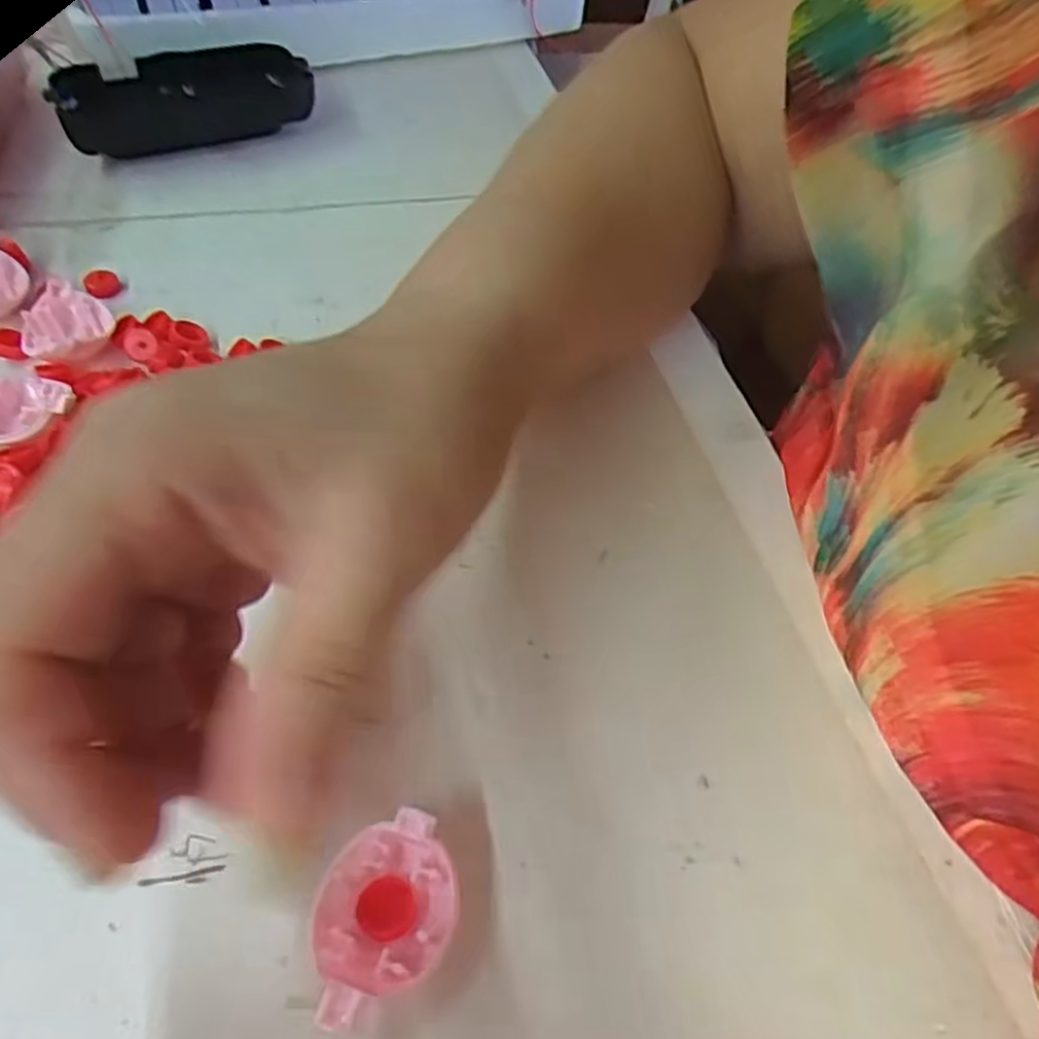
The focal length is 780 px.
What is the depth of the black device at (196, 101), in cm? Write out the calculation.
Edge pixels: (56, 116), (313, 82)
Actual size ~ 12.2 cm
Size in pixels = sqrt((313 - 56)**2 + (116 - 82)**2) = 259 px
Depth = focal length * actual size / size in pixels = 780 * 12.2 / 259 = 36.7 cm
